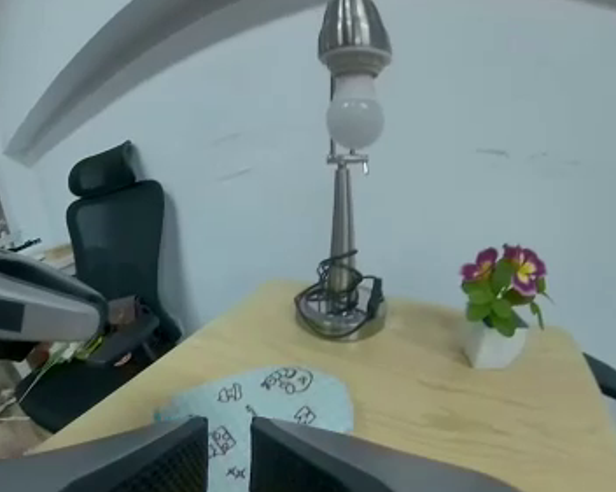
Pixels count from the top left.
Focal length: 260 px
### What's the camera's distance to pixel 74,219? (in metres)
Maybe 0.819 metres.

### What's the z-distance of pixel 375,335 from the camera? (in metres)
It's roughly 0.402 metres from the lens.

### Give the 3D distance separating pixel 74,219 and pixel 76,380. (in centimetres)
It comes to 66.6 centimetres.

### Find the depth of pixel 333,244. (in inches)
16.5 inches or so.

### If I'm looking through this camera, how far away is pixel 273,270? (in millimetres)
Estimated at 786 millimetres.

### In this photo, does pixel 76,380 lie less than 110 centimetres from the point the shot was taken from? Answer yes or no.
yes

